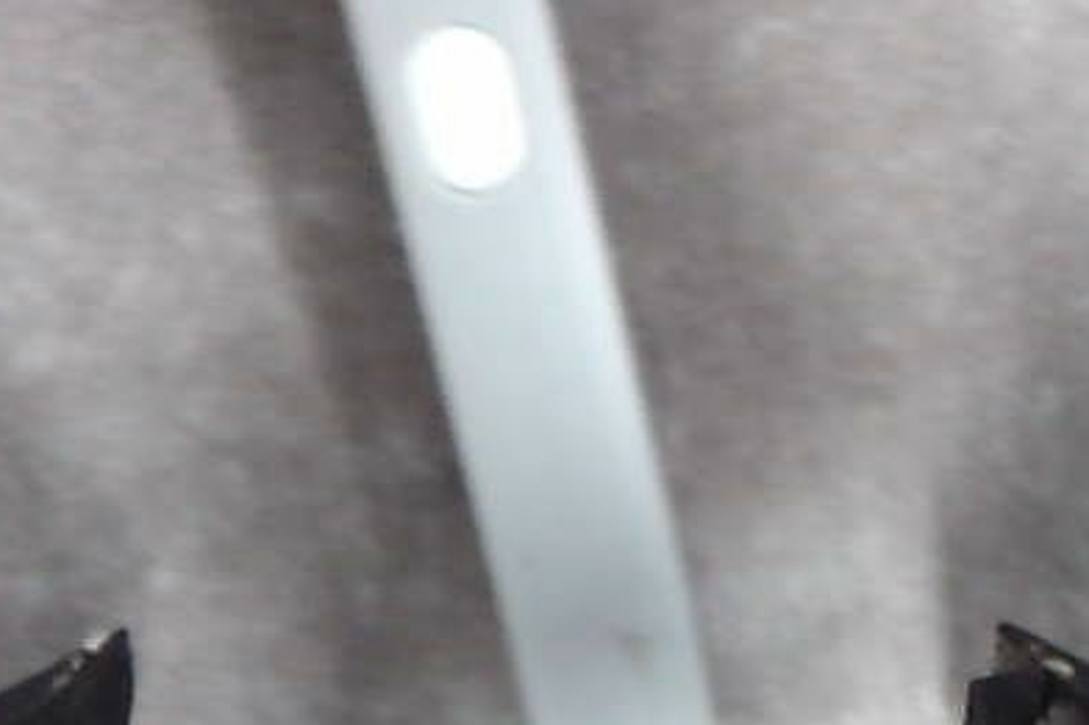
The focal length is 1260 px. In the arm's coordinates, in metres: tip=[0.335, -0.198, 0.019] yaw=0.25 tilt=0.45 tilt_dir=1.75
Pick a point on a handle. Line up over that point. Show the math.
Handle: pixel (537, 390)
Going straight down, the gripper lands at: (561, 673)
Error right in the image ≈ -0.003 m
Error up in the image ≈ 0.029 m
Image right, in the arm's axes = (cos(yaw), sin(yaw)) = (cos(0.25), sin(0.25)) = (0.969, 0.247)
Image up, in the arm's axes = (-sin(yaw), cos(yaw)) = (-0.247, 0.969)
Move = error right × image right + error up × image up = -0.003 × (0.969, 0.247) + 0.029 × (-0.247, 0.969) = (-0.010, 0.027) m
Goal = tip + move = (0.335, -0.198) + (-0.010, 0.027) = (0.325, -0.171) m
Length of the move = √((-0.010)² + 0.027²) = 0.029 m
Lined up before moving (within 0.02 m)? 0.029 ≥ 0.02, so no
